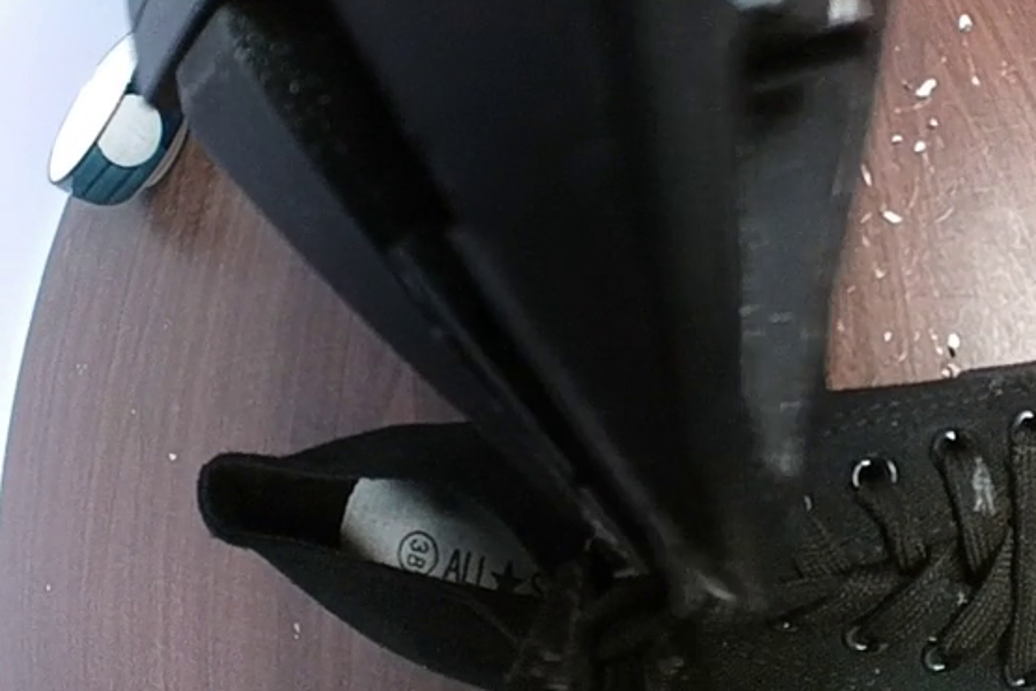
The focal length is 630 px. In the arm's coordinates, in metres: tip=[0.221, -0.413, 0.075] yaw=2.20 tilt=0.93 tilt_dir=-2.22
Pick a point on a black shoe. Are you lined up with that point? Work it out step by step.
Black shoe: at (404, 525)
Going straight down, the gripper lands at: (707, 574)
Gap right in the image ≈ -0.080 m
Gap up in the image ≈ 0.011 m
Image right, in the arm's axes = (cos(yaw), sin(yaw)) = (cos(2.20), sin(2.20)) = (-0.589, 0.808)
Image up, in the arm's axes = (-sin(yaw), cos(yaw)) = (-0.808, -0.589)
Move = gap right · image right + gap up · image up = -0.080 · (-0.589, 0.808) + 0.011 · (-0.808, -0.589) = (0.038, -0.071) m
Goal = tip + move = (0.221, -0.413) + (0.038, -0.071) = (0.259, -0.484) m
Distance to move = √(0.038² + (-0.071)²) = 0.081 m
Lined up (within 0.02 m)? 0.081 ≥ 0.02, so no
